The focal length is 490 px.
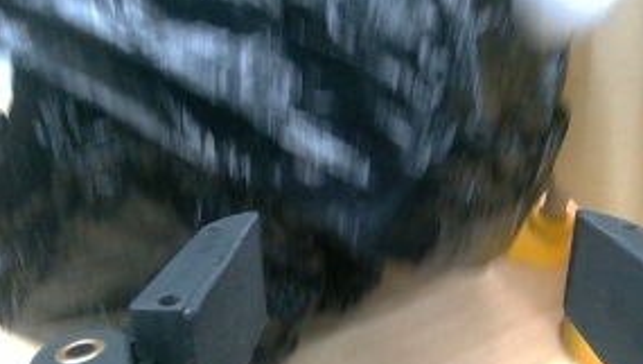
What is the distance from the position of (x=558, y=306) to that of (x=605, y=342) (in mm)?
186

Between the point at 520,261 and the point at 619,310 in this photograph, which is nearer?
the point at 619,310

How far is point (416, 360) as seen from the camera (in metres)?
0.23

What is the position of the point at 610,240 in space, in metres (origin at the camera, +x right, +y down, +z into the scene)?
(0.052, 0.010, 0.083)

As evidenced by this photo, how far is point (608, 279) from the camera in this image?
8.3 cm

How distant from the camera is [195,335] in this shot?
68mm

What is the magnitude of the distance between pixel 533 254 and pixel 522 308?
0.04 meters

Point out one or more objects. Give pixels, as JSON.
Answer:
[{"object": "blurred bag", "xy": [226, 116]}]

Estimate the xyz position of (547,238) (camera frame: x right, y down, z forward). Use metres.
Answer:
(0.127, 0.032, 0.264)

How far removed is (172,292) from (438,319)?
0.659 ft

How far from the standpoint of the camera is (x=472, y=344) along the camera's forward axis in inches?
9.21

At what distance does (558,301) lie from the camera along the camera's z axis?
0.25 meters

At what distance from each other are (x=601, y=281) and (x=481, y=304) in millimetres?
178

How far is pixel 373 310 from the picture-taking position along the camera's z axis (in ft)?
0.83

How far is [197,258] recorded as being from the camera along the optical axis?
83 millimetres

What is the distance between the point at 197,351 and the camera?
69 mm
